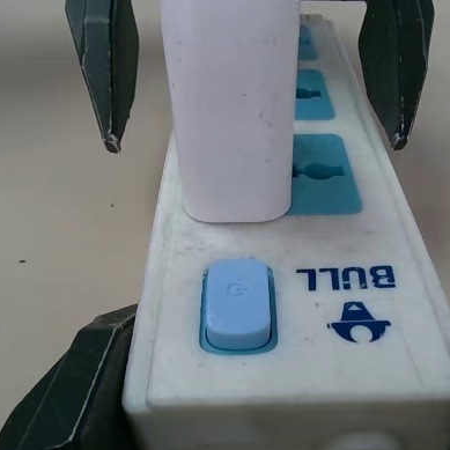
Determine the physical width of the blue switch @ column 236, row 315. Answer in a sentence.
Answer: To grasp the blue switch @ column 236, row 315, the gripper must open about 1.1 centimeters.
Could you estimate how far the blue switch @ column 236, row 315 is from the camera? Answer in a sentence.
Answer: From where the picture was taken, the blue switch @ column 236, row 315 is about 7.3 centimeters away.
